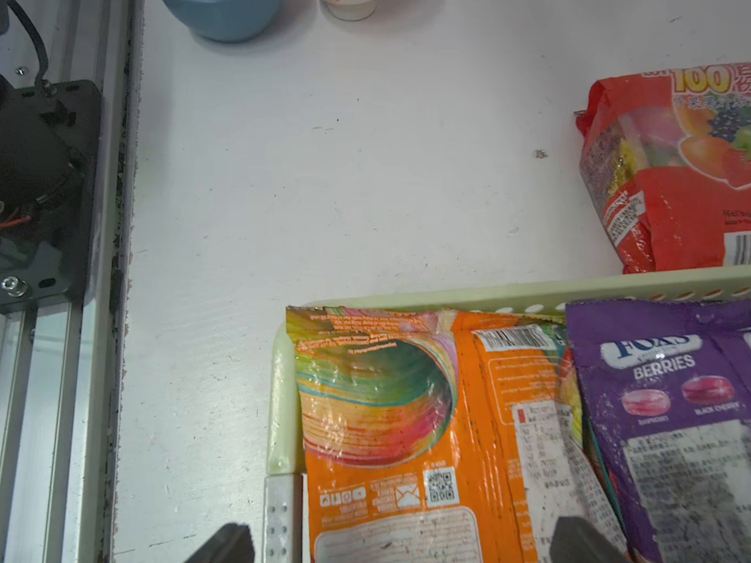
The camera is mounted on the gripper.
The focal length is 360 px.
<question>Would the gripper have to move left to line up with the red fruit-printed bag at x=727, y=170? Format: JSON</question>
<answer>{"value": false}</answer>
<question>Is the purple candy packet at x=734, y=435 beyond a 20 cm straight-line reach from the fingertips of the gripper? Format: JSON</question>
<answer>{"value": false}</answer>
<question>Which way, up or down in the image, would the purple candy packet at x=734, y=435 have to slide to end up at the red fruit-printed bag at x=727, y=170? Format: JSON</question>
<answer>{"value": "up"}</answer>
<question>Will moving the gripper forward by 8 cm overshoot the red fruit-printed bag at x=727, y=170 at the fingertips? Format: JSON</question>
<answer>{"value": false}</answer>
